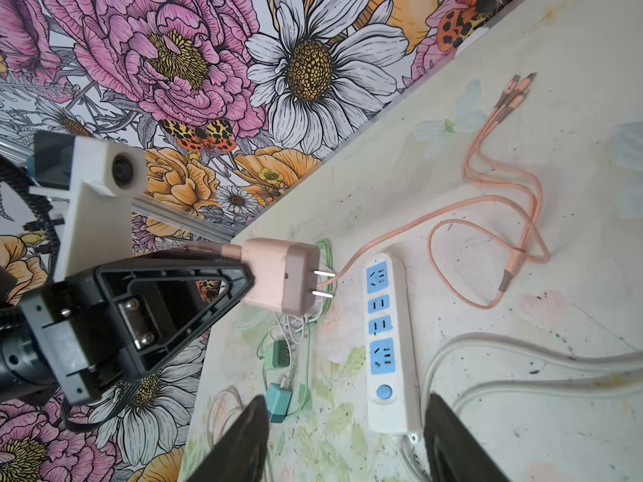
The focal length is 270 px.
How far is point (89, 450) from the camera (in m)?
0.61
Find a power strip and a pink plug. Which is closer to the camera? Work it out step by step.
Power strip: at (386, 333), depth: about 30.9 cm
Pink plug: at (276, 275), depth: about 17.0 cm
Compare the depths: 17.0 < 30.9
Answer: pink plug
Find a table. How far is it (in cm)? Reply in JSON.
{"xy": [593, 292], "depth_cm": 21.3}
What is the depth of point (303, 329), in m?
0.46
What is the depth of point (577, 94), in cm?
26.7
